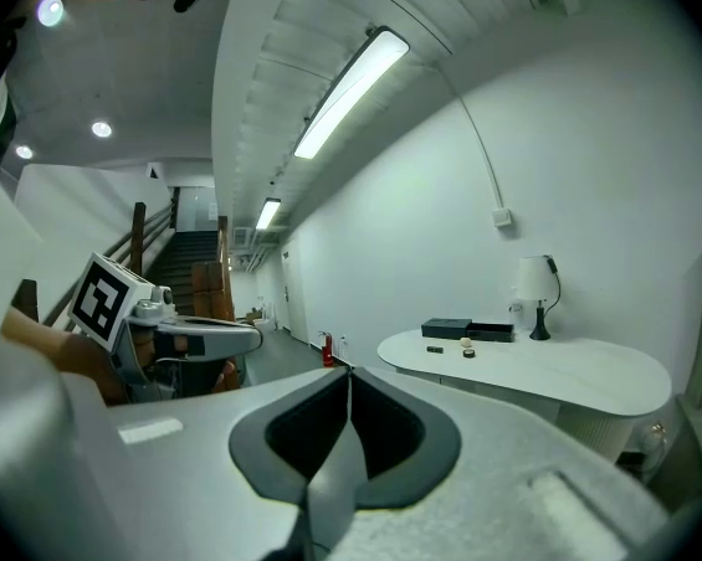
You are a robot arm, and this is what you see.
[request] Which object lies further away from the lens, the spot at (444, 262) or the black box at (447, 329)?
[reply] the spot at (444, 262)
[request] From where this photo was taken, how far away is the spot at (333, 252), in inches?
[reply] 88.5 inches
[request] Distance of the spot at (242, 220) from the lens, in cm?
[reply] 333.4 centimetres
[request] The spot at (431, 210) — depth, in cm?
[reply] 113.1 centimetres
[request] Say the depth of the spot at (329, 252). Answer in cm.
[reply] 232.9 centimetres
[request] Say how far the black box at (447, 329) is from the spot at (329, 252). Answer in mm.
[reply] 1744 millimetres
